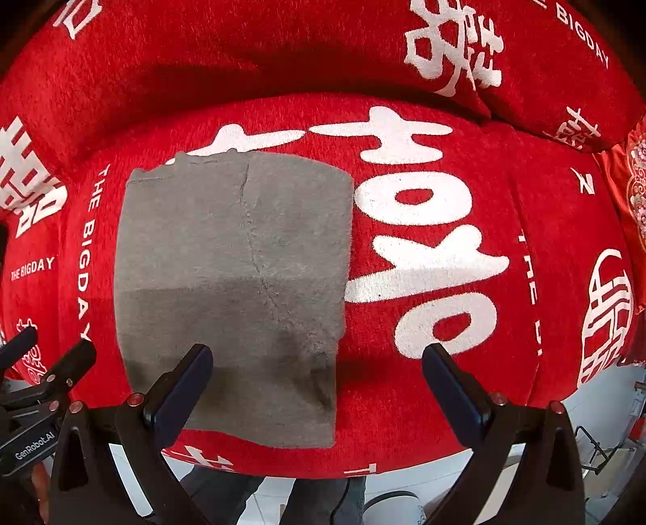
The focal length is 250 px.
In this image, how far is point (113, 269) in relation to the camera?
0.247 m

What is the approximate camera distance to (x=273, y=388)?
18.1cm

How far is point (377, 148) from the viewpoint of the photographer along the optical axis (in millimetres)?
256

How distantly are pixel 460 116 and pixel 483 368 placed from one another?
0.347 metres

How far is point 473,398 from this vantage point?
64mm

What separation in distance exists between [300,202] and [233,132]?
16.8cm

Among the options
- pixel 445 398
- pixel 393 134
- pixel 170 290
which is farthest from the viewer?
pixel 393 134

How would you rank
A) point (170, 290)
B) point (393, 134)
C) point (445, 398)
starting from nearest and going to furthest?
point (445, 398) < point (170, 290) < point (393, 134)

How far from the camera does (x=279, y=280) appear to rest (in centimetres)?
19.0

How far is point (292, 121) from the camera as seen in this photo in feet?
0.884

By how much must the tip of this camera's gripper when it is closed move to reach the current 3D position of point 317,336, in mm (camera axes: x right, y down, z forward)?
(-1, 10, 51)

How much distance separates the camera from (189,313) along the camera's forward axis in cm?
18.5

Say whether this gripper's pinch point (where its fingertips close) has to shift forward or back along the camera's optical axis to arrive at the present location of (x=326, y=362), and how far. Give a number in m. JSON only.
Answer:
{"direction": "forward", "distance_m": 0.059}

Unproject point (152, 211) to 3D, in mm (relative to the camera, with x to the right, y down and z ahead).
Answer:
(-169, -64, 210)

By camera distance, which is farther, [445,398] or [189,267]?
[189,267]

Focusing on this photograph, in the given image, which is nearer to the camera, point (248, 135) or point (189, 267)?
point (189, 267)

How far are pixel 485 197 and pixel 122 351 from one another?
1.465 ft

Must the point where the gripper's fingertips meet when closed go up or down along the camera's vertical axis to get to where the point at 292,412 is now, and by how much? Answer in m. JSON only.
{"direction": "down", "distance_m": 0.076}

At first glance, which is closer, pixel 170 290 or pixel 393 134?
pixel 170 290

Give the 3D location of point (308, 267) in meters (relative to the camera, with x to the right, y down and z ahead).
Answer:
(-0.006, -0.005, 0.193)

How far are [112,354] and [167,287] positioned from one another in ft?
0.566

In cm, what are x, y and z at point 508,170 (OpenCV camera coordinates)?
(29.0, -15.7, 26.9)

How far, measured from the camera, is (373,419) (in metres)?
0.213

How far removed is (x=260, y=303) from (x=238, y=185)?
4.36 inches

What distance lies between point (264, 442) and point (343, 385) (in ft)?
0.298

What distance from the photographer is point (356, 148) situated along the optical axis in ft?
0.841

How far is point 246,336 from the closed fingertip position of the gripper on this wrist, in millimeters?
78
